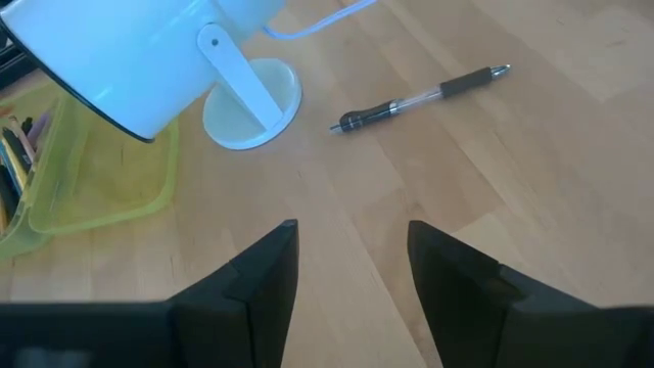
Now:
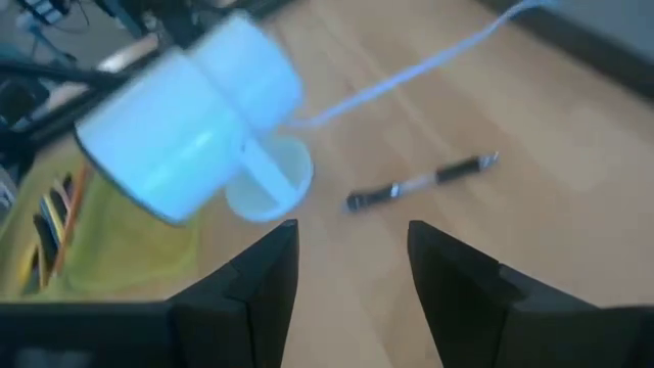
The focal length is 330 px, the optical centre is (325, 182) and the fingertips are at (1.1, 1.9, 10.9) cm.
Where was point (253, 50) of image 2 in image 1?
out of view
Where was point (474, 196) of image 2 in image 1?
[484, 112]
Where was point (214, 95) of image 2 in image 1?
out of view
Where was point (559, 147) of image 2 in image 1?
[581, 54]
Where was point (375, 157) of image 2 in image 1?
[371, 76]
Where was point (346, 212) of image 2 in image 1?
[339, 134]
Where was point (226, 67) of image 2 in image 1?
out of view
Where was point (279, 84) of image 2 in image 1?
out of view
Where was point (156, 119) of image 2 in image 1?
[104, 3]
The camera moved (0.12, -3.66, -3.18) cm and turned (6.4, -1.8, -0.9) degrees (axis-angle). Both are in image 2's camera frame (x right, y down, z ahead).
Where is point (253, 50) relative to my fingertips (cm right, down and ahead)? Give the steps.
Same point in image 1: out of view, so can't triangulate
Estimated depth ≈ 24.2 cm
Right of the camera = (x - centre x) * depth / focal length = (253 - 325) * 24.2 / 330 = -5.3 cm
Down from the camera = (y - centre y) * depth / focal length = (50 - 182) * 24.2 / 330 = -9.7 cm
Offset = (right, down, depth) - fingertips = (-5.3, -9.7, 24.2) - (1.1, 1.9, 10.9) = (-6.4, -11.6, 13.3) cm
Is that point where the fingertips would close? no
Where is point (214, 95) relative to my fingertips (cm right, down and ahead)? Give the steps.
Same point in image 1: out of view, so can't triangulate
Estimated depth ≈ 23.4 cm
Right of the camera = (x - centre x) * depth / focal length = (214 - 325) * 23.4 / 330 = -7.9 cm
Down from the camera = (y - centre y) * depth / focal length = (95 - 182) * 23.4 / 330 = -6.2 cm
Offset = (right, down, depth) - fingertips = (-7.9, -6.2, 23.4) - (1.1, 1.9, 10.9) = (-9.0, -8.1, 12.5) cm
Is that point where the fingertips would close? no
